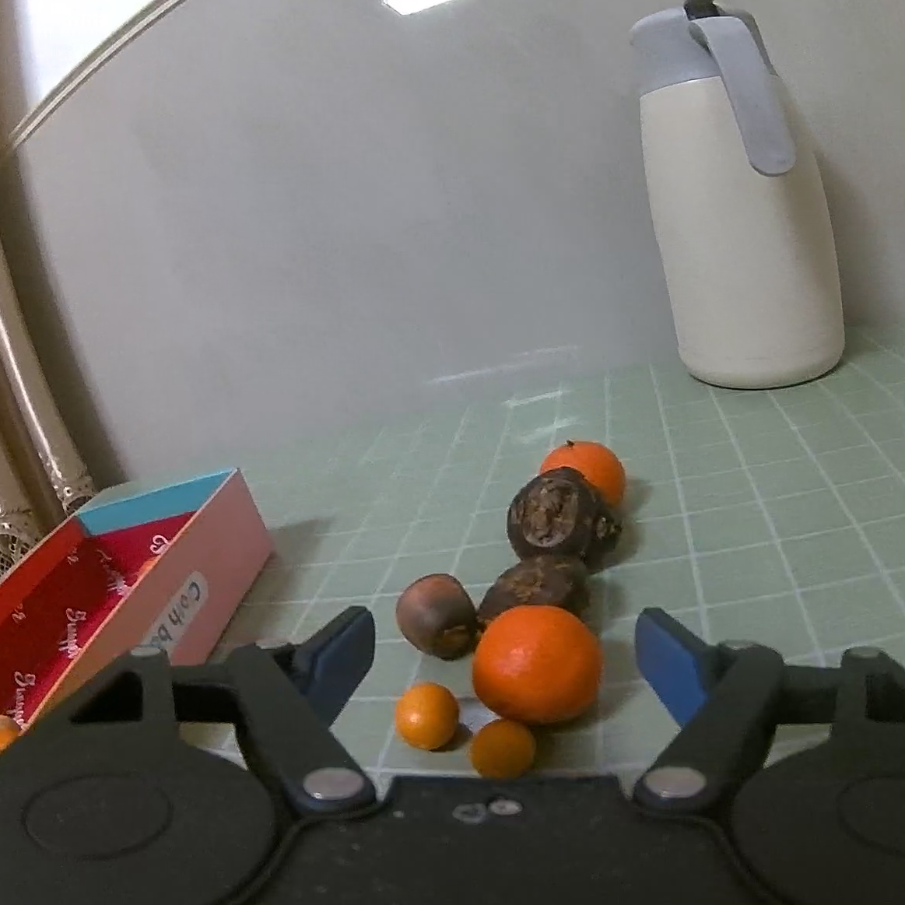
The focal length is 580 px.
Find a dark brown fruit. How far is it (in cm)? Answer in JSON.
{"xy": [436, 617], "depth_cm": 20.1}
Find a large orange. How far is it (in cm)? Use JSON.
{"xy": [535, 663], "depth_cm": 15.3}
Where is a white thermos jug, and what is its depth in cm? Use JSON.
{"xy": [738, 206], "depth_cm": 29.6}
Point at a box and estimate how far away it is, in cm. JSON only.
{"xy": [155, 568], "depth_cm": 22.1}
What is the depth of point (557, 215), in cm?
44.3
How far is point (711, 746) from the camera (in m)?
0.063
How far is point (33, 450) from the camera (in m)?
0.591
